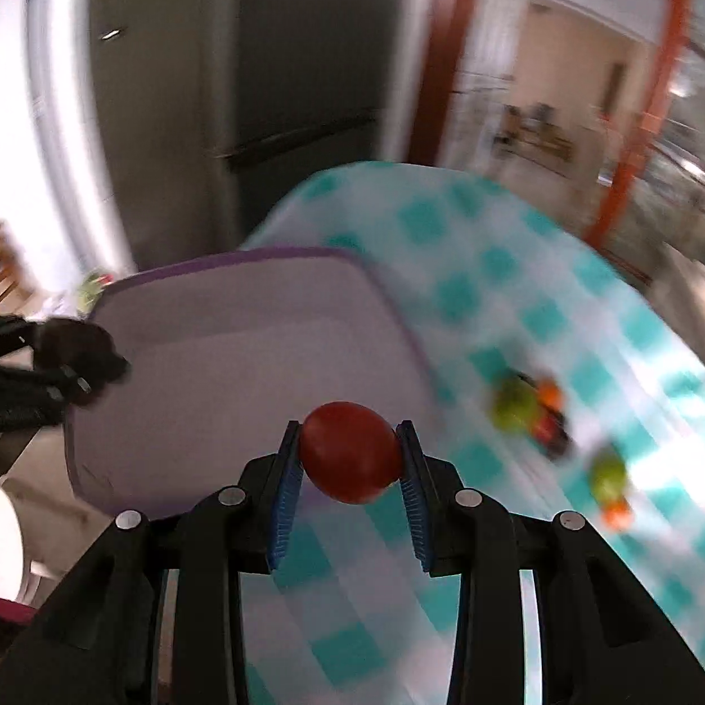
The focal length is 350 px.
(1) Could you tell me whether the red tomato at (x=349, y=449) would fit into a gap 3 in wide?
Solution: yes
